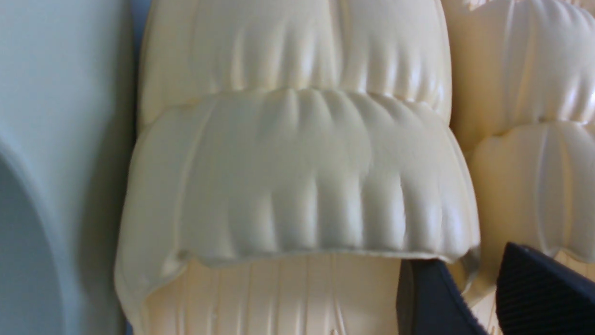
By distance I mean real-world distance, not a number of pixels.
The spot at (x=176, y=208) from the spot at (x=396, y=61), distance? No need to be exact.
Somewhere around 67 mm.
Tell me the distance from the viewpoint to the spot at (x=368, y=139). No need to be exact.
103 mm.
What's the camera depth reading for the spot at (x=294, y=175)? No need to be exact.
That's 97 mm.
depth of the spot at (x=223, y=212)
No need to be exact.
98 mm from the camera.
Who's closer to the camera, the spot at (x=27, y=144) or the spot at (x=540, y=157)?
Closer: the spot at (x=27, y=144)
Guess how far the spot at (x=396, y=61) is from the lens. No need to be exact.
The spot at (x=396, y=61) sits about 114 mm away.
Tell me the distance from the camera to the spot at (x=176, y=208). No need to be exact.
102 mm.
